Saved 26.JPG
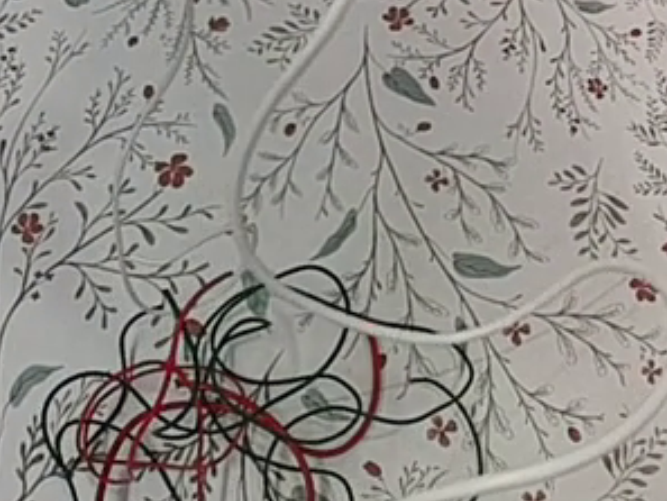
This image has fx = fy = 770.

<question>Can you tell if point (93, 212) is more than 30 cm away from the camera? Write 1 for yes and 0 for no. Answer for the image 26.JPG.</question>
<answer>1</answer>
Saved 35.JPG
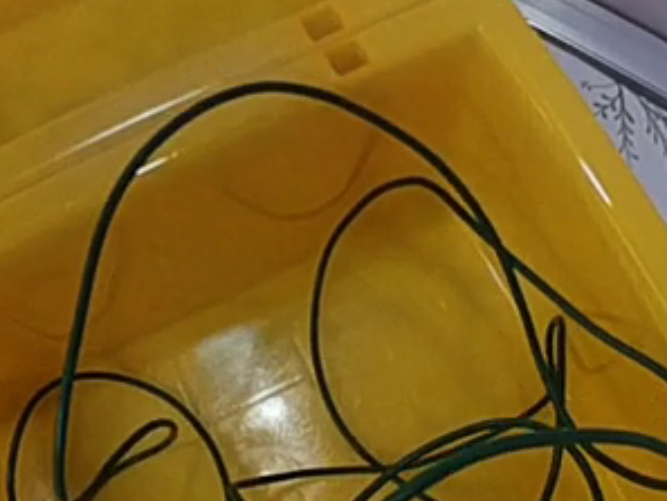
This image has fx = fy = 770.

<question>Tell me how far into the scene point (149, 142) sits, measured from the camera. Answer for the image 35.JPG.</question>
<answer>13.3 cm</answer>
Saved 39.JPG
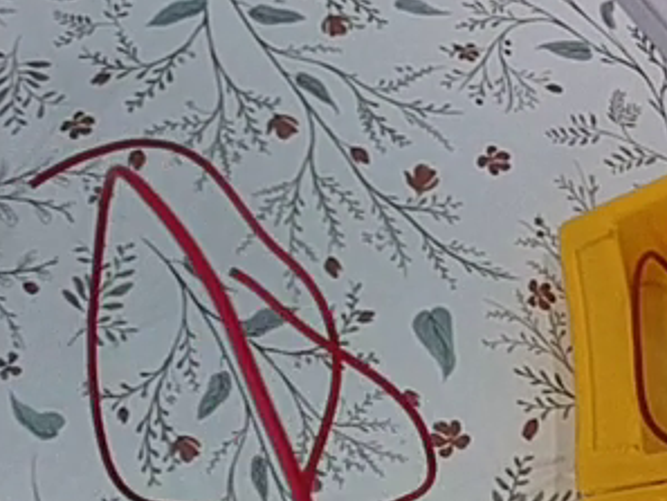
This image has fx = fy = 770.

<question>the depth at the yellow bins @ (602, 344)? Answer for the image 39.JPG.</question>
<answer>29.7 cm</answer>
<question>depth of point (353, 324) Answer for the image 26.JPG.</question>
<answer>35.1 cm</answer>
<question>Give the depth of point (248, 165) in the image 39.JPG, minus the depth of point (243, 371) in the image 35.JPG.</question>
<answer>17.5 cm</answer>
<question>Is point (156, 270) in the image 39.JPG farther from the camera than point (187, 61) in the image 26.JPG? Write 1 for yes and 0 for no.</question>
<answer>0</answer>
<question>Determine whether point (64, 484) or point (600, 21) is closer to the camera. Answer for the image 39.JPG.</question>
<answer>point (64, 484)</answer>
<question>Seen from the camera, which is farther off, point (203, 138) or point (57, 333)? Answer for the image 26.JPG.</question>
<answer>point (203, 138)</answer>
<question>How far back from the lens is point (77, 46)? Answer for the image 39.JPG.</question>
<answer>39.5 cm</answer>
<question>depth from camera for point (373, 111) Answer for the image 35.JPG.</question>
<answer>14.4 cm</answer>
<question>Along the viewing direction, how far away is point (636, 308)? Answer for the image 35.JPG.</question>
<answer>12.4 cm</answer>
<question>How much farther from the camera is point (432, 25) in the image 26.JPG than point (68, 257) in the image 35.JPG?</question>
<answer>29.5 cm</answer>
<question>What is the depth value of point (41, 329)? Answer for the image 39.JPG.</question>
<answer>32.6 cm</answer>
